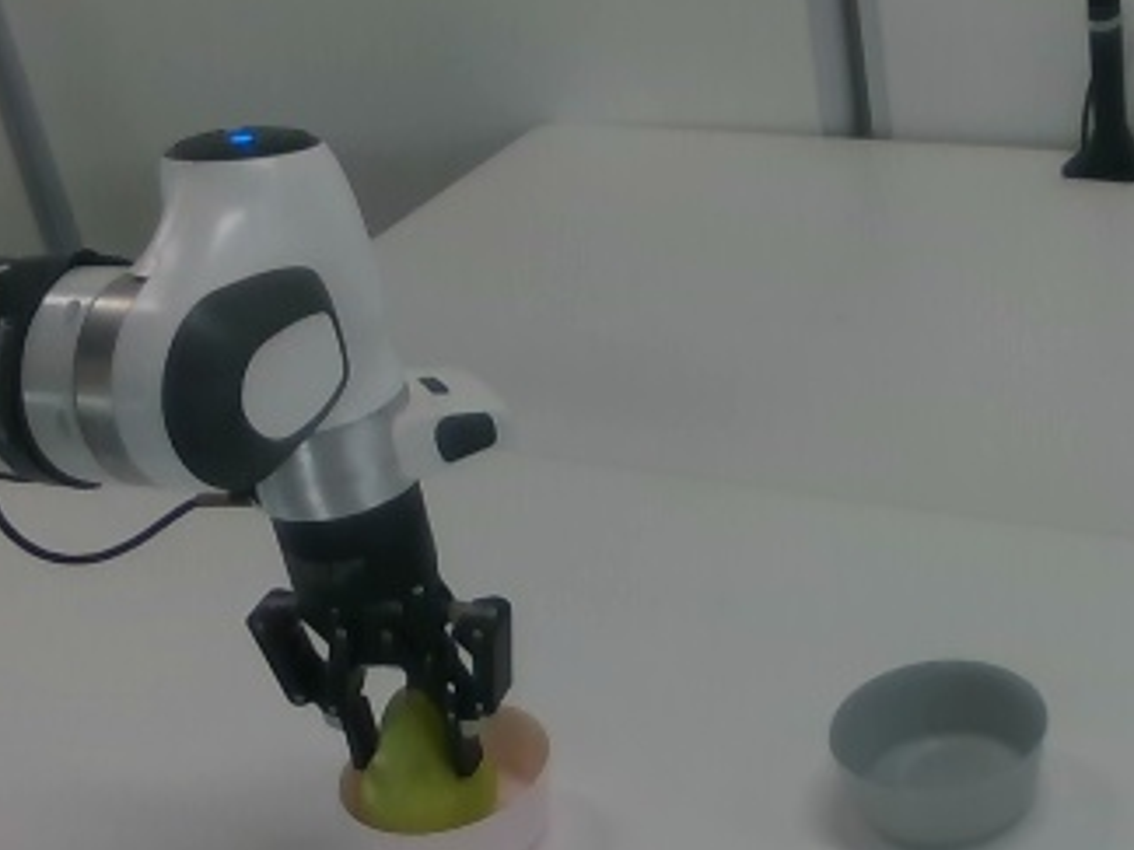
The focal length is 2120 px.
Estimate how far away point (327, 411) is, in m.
0.994
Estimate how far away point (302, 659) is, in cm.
114.5
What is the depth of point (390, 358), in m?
1.024
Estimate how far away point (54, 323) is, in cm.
90.7
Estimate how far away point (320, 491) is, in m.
1.013
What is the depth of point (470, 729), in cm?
112.2
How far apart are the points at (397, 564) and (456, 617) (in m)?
0.046
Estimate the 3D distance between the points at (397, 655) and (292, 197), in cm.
25.6
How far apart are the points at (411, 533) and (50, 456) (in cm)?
19.0
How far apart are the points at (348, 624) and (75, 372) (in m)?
0.233
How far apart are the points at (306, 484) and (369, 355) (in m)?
0.069
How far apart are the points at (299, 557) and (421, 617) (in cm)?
7.1
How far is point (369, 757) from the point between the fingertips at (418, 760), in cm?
2.8
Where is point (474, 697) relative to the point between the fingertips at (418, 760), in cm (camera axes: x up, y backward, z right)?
3.7, 5.3, 3.9
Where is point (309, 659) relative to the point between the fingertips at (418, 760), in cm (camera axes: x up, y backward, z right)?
5.5, 1.1, -5.6
